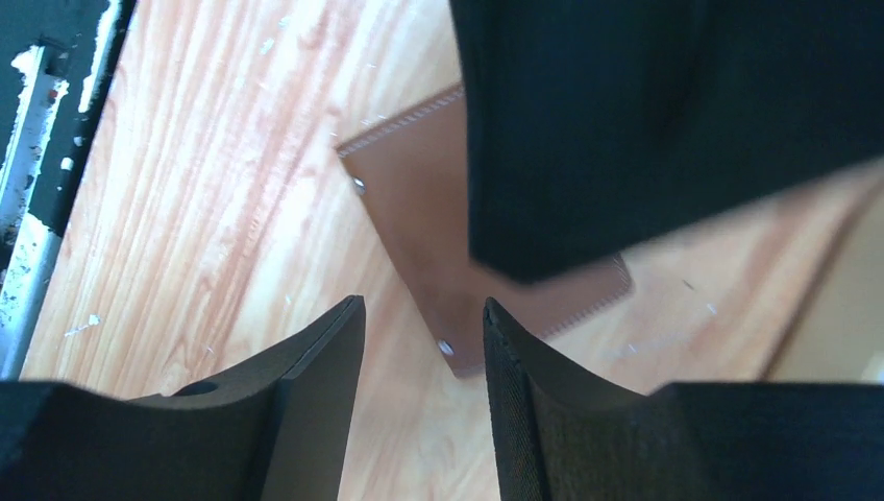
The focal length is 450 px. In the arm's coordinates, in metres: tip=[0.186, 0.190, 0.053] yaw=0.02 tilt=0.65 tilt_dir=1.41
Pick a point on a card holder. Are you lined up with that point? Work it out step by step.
Card holder: pixel (403, 161)
Going straight down, the gripper lands at: (413, 283)
Offset right in the picture ≈ -0.003 m
Offset up in the picture ≈ 0.046 m
Picture right, in the arm's axes = (cos(yaw), sin(yaw)) = (cos(0.02), sin(0.02)) = (1.000, 0.020)
Picture up, in the arm's axes = (-sin(yaw), cos(yaw)) = (-0.020, 1.000)
Move = offset right × picture right + offset up × picture up = -0.003 × (1.000, 0.020) + 0.046 × (-0.020, 1.000) = (-0.004, 0.046) m
Goal = tip + move = (0.186, 0.190) + (-0.004, 0.046) = (0.182, 0.236) m
Distance to move = √((-0.004)² + 0.046²) = 0.046 m
Lined up (within 0.02 m)? 0.046 ≥ 0.02, so no
